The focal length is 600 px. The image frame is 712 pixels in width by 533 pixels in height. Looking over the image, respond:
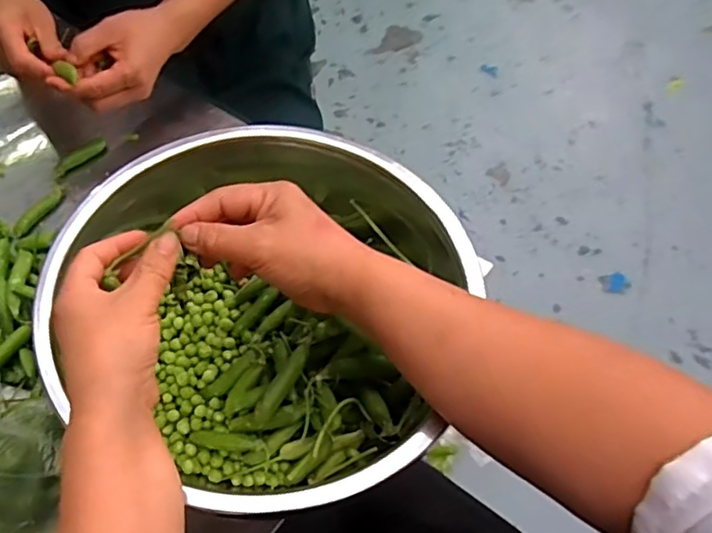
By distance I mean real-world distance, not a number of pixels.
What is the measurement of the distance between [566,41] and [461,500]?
4.837ft

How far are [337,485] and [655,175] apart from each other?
1359 millimetres

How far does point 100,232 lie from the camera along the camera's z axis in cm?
44.9

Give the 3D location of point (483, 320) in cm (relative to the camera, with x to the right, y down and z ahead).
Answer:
(6.6, 3.2, 35.1)

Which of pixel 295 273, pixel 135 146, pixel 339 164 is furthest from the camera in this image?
pixel 135 146

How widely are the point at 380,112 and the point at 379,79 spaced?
113mm

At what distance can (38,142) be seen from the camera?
2.098 feet

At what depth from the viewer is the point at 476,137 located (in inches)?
61.67

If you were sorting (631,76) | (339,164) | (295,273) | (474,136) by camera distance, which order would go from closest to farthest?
(295,273) → (339,164) → (474,136) → (631,76)

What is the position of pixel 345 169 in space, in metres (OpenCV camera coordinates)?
(-0.014, -0.073, 0.501)

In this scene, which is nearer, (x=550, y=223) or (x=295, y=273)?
(x=295, y=273)

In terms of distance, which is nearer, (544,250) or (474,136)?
(544,250)

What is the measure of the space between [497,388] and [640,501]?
83 millimetres

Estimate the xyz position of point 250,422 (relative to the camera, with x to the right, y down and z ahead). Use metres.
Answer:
(-0.084, 0.123, 0.455)

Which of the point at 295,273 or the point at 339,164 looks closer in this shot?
the point at 295,273

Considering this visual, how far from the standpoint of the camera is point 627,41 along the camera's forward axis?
1.774 metres

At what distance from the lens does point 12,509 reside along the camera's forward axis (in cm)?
37.0

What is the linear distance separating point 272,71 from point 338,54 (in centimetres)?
85.8

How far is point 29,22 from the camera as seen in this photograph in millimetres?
570

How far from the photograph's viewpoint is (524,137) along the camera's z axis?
1580 millimetres

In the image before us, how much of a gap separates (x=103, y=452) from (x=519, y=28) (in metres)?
1.734

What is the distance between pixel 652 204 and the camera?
1.477 m

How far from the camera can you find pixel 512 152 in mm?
1559
